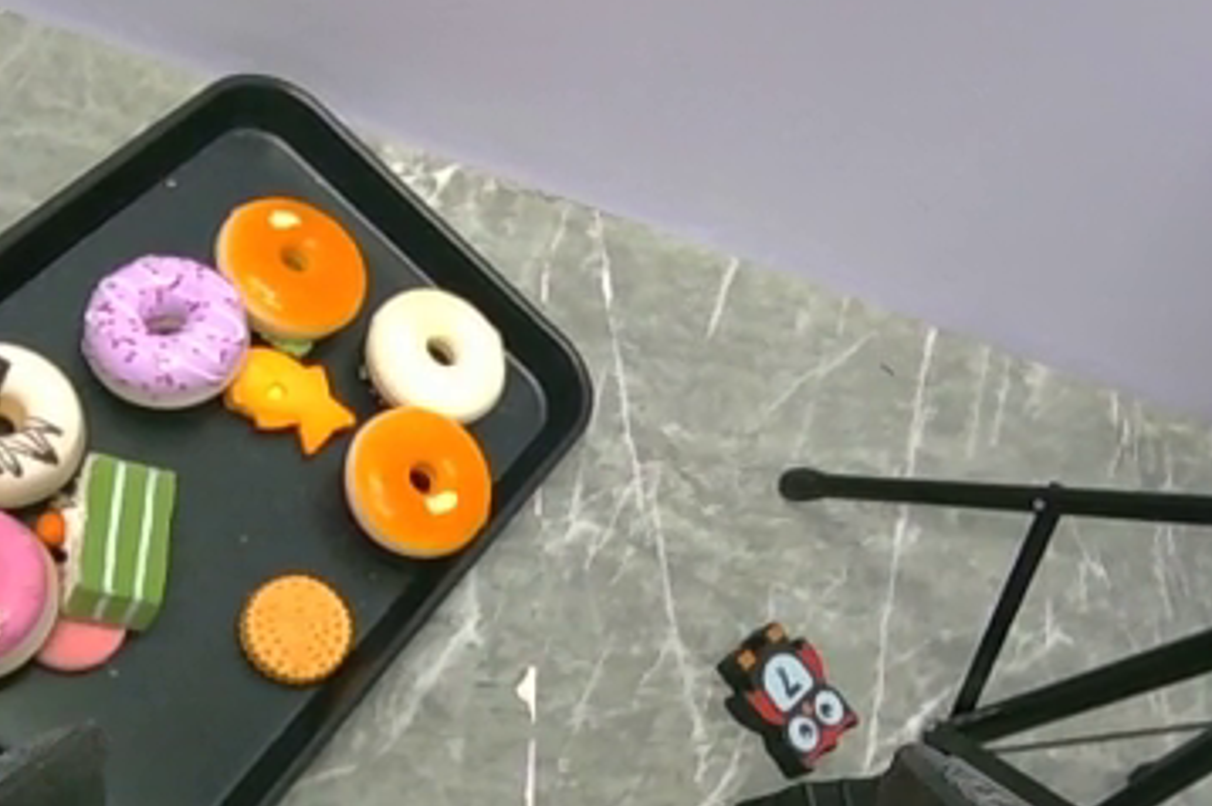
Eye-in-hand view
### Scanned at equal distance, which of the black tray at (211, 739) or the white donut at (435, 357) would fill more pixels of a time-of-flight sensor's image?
the black tray

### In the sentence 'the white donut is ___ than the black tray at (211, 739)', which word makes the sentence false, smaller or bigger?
bigger

